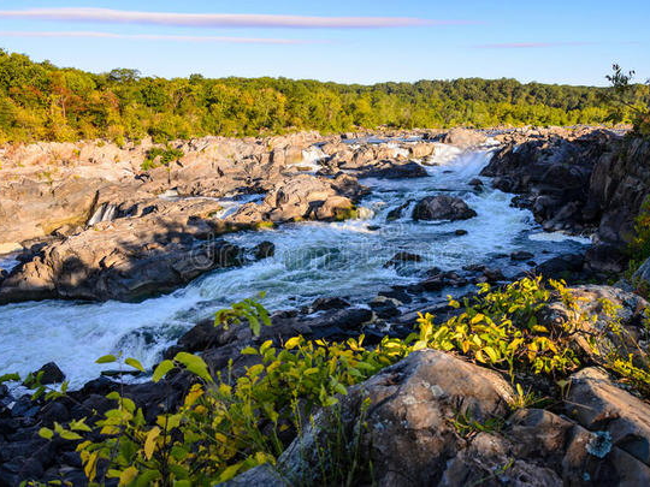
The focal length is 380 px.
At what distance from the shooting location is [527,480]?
1623 millimetres

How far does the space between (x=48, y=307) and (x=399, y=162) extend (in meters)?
29.6

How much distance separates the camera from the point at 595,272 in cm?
1319

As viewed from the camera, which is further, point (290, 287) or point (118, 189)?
point (118, 189)

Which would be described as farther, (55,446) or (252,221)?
(252,221)

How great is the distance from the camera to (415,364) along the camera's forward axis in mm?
2207

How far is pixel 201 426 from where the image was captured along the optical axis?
1.94m

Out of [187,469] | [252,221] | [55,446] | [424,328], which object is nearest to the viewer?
[187,469]

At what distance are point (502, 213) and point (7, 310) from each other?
24138 millimetres

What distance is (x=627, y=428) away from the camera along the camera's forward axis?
178 cm

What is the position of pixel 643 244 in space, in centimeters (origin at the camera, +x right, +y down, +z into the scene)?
(863, 3, 1017)

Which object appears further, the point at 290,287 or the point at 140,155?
the point at 140,155

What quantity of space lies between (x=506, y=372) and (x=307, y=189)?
22.8 metres

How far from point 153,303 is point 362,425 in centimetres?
1394

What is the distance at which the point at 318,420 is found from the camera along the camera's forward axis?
202 centimetres

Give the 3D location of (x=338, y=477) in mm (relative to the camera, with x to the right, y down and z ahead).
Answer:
(67, 1119, 1817)

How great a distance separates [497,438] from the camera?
180cm

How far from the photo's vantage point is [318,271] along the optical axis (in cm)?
1610

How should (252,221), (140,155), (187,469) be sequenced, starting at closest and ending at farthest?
(187,469) → (252,221) → (140,155)

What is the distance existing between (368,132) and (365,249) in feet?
193

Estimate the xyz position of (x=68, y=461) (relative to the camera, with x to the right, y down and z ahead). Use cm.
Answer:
(-420, 356, 632)

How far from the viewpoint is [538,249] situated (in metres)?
16.9

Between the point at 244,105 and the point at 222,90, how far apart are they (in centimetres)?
431
